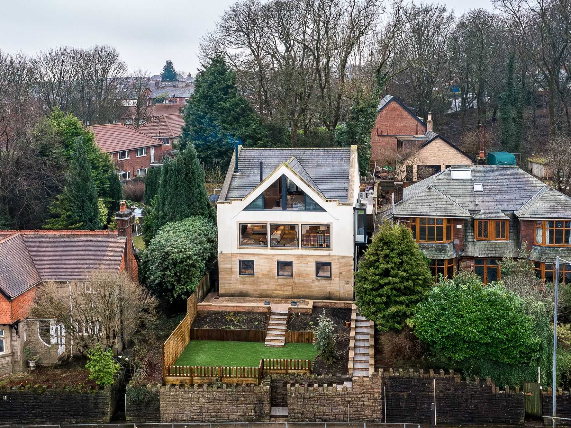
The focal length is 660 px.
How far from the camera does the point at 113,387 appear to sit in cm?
3166

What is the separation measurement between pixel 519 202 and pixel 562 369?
1178cm

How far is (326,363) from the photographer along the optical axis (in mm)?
32674

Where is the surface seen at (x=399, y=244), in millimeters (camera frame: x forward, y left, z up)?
(32687, -5608, -1506)

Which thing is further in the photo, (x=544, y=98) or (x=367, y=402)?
(x=544, y=98)

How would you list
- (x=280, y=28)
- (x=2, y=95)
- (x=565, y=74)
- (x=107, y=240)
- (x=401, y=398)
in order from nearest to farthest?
(x=401, y=398), (x=107, y=240), (x=2, y=95), (x=280, y=28), (x=565, y=74)

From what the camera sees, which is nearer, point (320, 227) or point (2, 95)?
point (320, 227)

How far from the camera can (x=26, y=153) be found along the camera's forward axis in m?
50.7

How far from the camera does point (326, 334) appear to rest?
32.7m

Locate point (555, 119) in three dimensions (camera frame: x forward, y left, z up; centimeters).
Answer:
(6746, -2720, 955)

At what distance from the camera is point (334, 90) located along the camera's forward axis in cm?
6443

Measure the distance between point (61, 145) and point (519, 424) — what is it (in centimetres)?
4031

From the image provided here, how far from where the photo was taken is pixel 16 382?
3189cm

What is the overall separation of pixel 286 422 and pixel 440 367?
761cm

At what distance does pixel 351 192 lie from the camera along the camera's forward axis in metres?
38.5

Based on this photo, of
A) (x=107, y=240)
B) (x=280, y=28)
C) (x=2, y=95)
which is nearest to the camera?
(x=107, y=240)

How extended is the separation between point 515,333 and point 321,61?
131ft

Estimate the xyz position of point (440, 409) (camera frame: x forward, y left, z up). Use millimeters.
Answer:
(30483, -7075, -8958)

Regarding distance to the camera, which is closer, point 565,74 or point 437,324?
point 437,324

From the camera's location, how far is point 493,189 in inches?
1588

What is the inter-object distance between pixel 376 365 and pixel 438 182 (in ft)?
45.4

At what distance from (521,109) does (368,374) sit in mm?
46270

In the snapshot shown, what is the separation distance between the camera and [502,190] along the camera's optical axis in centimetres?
4022
